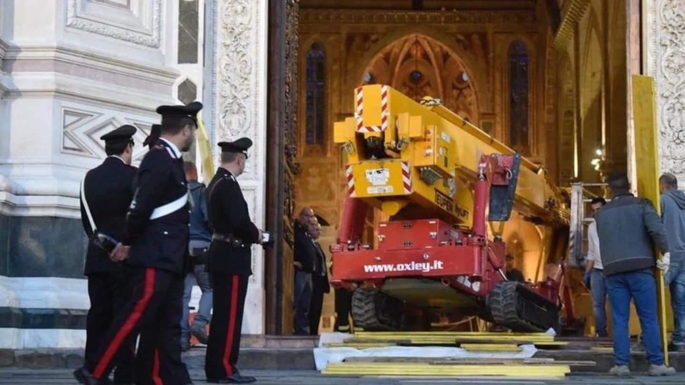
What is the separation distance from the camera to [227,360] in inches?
350

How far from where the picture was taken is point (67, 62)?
12594 mm

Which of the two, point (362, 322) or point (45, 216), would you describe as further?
point (362, 322)

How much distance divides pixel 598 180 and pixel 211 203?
15.8m

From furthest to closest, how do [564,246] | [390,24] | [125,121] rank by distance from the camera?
[390,24], [564,246], [125,121]

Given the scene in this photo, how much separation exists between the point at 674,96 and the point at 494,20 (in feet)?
50.4

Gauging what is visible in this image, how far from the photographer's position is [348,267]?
46.1ft

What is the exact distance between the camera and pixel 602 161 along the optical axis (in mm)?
22781

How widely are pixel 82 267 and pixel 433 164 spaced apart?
3806 mm

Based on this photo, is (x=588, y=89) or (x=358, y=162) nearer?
(x=358, y=162)

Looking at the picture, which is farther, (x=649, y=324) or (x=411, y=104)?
(x=411, y=104)

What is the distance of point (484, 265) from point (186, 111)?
6723mm

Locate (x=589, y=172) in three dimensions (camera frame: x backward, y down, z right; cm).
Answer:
(-2473, -38, 471)

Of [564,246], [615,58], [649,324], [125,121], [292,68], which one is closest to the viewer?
[649,324]

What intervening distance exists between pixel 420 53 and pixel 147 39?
1714 cm

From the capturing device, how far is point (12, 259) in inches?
466

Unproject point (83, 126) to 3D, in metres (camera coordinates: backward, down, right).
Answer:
(-12.53, -0.64, -2.50)

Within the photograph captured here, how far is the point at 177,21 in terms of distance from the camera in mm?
13859

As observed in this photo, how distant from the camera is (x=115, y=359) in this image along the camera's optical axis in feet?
24.1

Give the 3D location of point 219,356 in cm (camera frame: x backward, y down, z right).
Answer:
(-888, 112, -84)

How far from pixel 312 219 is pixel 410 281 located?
247 centimetres

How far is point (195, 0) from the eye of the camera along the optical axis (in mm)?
13992

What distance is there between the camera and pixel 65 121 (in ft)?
40.8
